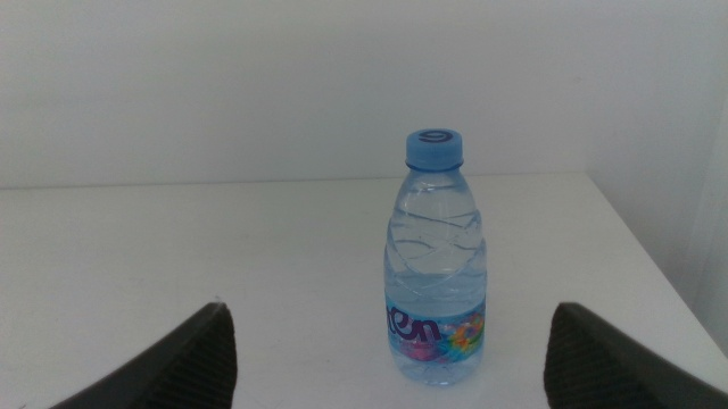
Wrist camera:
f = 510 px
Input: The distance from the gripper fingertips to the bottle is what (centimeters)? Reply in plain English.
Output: The separation between the fingertips and the bottle measures 18.5 cm.
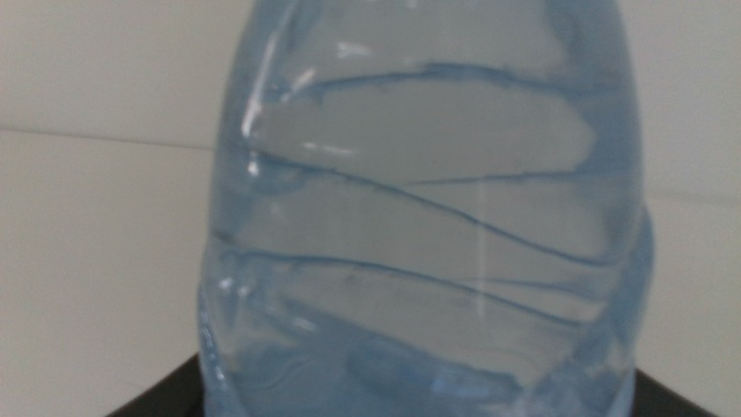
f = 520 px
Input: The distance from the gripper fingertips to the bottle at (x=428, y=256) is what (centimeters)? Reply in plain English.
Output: The separation between the fingertips and the bottle measures 18.3 cm.
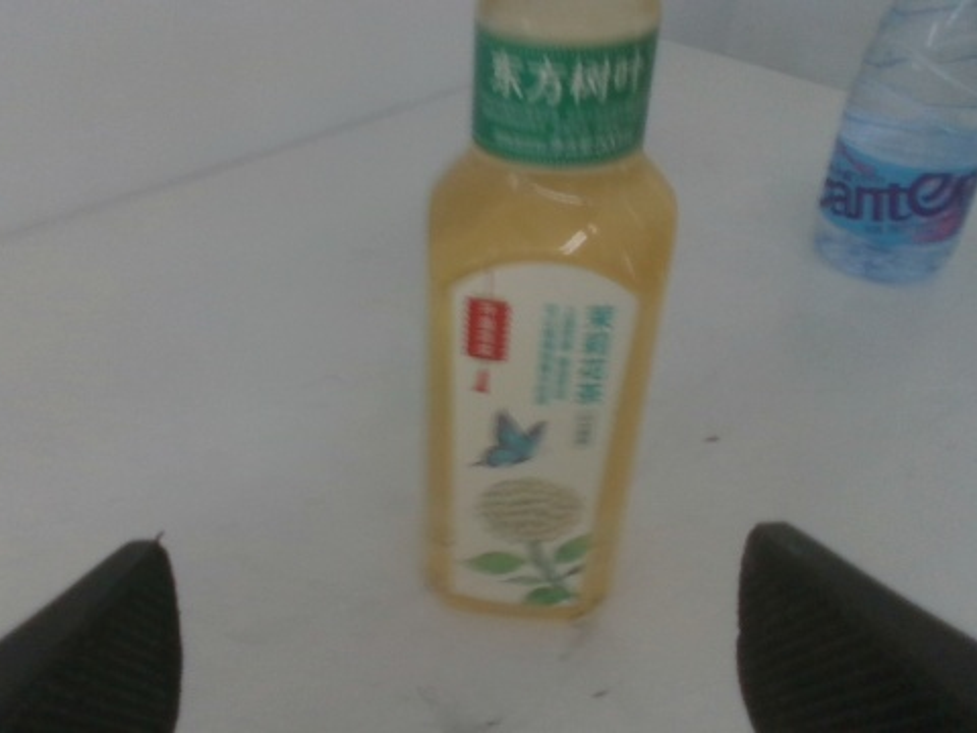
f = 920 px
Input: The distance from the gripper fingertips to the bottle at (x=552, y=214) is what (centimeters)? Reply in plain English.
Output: The separation between the fingertips and the bottle at (x=552, y=214) measures 11.0 cm.
